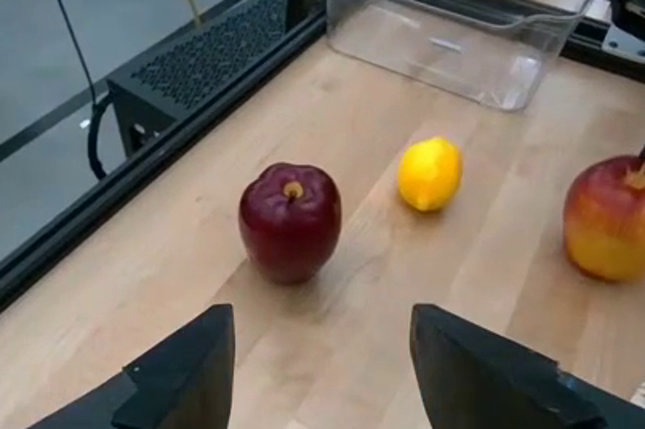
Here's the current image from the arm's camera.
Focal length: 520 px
What lateral direction should the gripper take to approach the lemon? right
Given the fingertips' 4 inches straight-line range, does the apple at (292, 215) lie out of range? yep
Does 7.2 inches of forward motion overshoot the lemon, in terms of where the gripper's fingertips end up? nope
